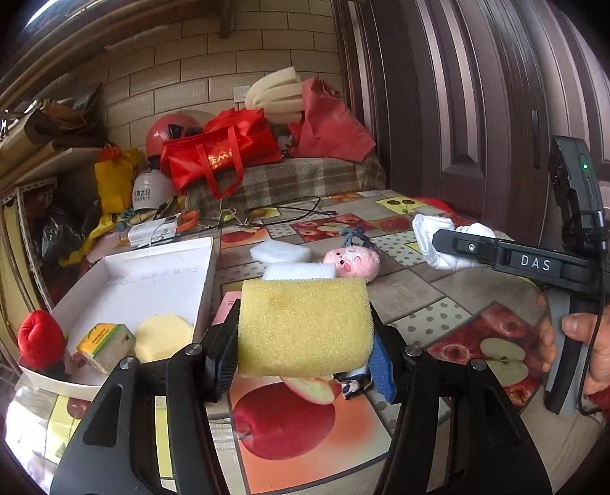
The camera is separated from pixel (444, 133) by 27.5 inches.
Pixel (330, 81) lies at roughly 38.7 inches from the camera.
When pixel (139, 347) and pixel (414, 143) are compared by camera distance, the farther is pixel (414, 143).
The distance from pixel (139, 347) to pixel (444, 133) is 40.4 inches.
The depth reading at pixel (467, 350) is 6.7 inches.
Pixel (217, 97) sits 34.3 inches from the camera.
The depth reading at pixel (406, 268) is 12.8 inches.
